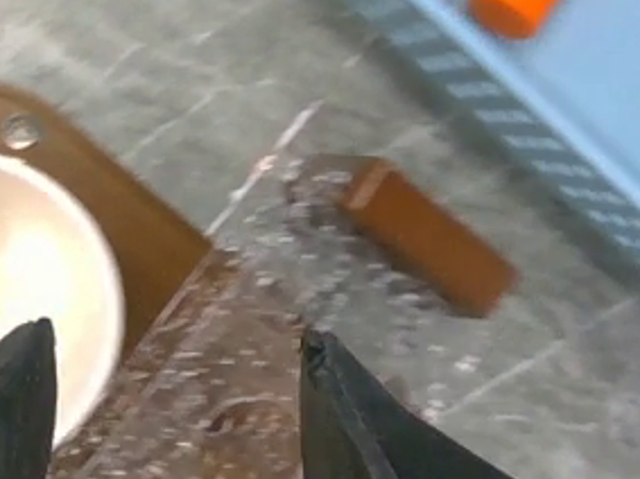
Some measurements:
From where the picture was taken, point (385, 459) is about 3.7 in away.
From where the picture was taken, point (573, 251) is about 16.2 in away.
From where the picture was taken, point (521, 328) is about 16.1 in away.
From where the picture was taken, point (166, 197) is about 14.5 in away.
